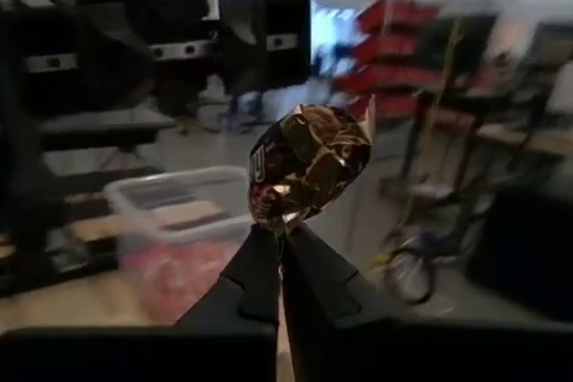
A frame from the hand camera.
<question>Hey, how wide's the small gold foil-wrapped candy?</question>
<answer>around 2.3 cm</answer>
<question>Okay, and how long is the small gold foil-wrapped candy?</question>
<answer>around 3.4 cm</answer>
<question>What's the range from the camera to the small gold foil-wrapped candy?</question>
<answer>around 9.6 cm</answer>
